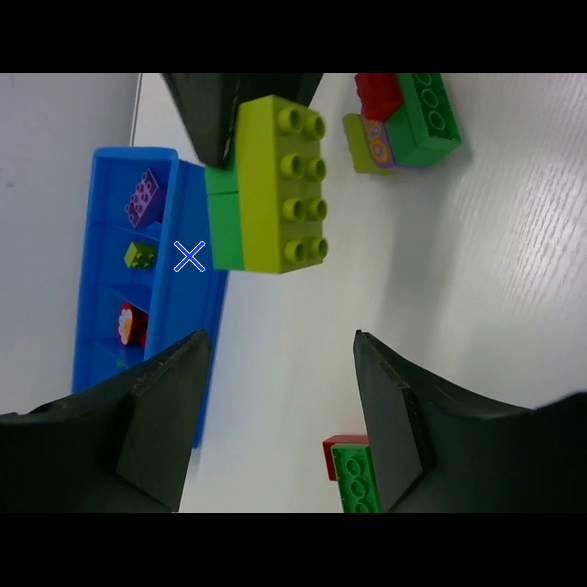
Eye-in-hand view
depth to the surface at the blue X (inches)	14.3
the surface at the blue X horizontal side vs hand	left
